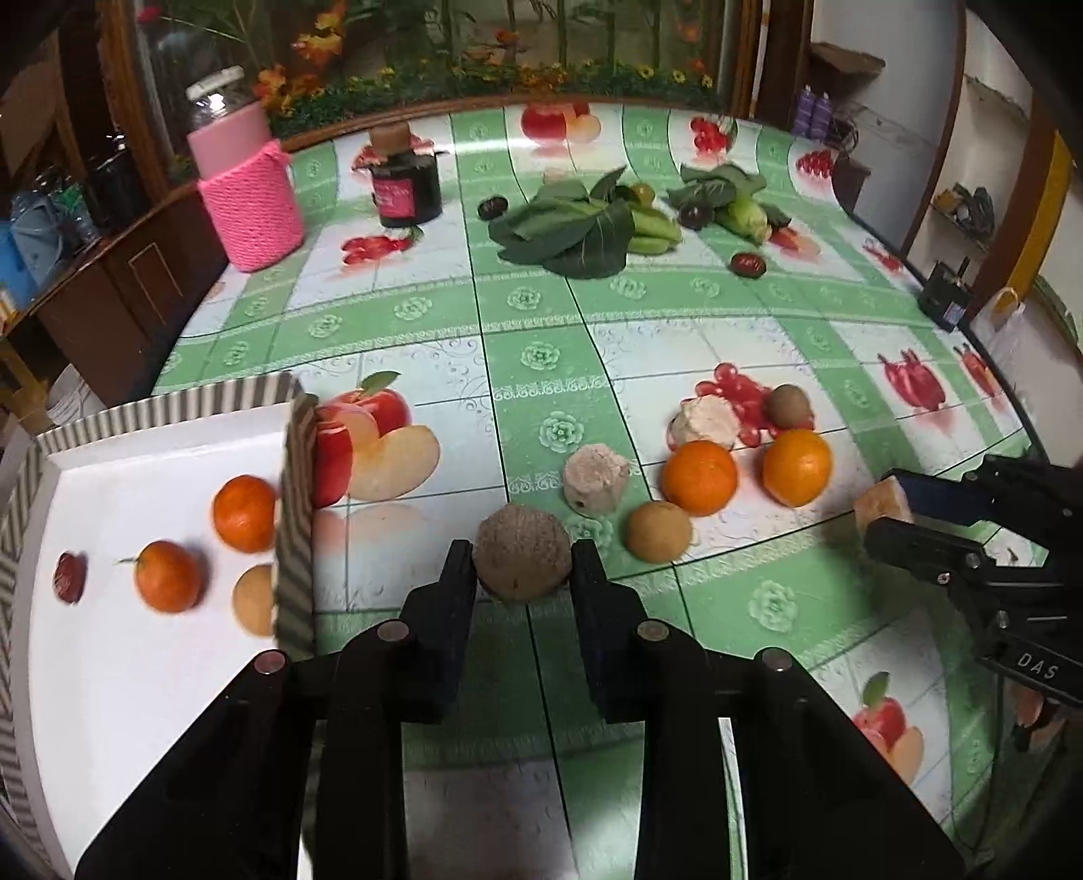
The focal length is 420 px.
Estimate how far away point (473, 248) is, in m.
0.28
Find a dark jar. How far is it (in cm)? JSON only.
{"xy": [405, 182], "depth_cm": 27.2}
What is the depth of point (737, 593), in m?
0.14
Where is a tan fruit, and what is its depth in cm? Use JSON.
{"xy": [253, 598], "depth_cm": 11.5}
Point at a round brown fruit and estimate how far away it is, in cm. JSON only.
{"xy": [522, 552], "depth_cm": 10.8}
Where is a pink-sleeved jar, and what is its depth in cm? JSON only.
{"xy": [248, 182], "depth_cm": 22.1}
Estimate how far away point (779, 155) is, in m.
0.38
